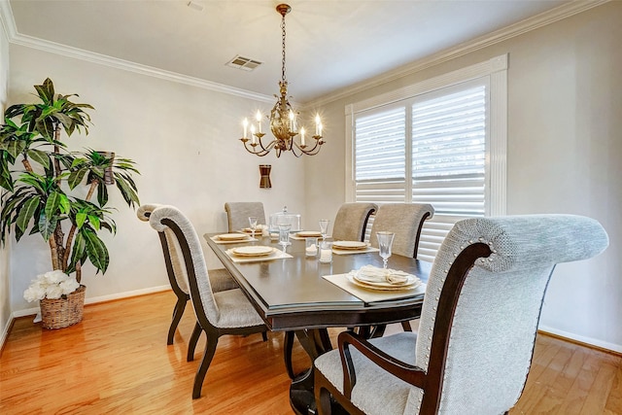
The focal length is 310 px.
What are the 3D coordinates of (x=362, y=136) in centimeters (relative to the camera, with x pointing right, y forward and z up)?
(67, 398, 92)

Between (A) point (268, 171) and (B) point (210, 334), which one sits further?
(A) point (268, 171)

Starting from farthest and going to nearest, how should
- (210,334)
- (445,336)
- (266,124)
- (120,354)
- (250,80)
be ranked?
(266,124), (250,80), (120,354), (210,334), (445,336)

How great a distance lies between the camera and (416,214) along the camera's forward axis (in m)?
2.18

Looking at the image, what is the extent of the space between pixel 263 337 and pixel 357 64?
289 cm

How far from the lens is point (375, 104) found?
3779 mm

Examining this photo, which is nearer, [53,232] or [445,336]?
[445,336]

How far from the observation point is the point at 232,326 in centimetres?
166

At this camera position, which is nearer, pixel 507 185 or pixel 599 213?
pixel 599 213

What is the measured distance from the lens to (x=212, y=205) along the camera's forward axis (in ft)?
13.0

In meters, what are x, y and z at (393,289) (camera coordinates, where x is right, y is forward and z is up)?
(0.32, 1.19, -0.32)

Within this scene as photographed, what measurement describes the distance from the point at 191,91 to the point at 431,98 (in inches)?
110

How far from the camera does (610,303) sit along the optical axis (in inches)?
86.9

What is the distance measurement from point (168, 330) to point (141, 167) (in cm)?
186

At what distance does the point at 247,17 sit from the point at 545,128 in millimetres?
2549

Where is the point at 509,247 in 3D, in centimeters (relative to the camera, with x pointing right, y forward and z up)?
(42, 64, -8)

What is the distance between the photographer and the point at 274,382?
6.07 feet

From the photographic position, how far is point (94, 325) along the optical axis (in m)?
2.67

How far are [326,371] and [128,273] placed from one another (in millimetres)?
3039

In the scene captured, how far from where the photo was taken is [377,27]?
2.62m

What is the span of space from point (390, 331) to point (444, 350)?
194 cm

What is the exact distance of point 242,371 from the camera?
1958mm

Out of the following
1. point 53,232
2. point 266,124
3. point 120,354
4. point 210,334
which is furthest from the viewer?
point 266,124
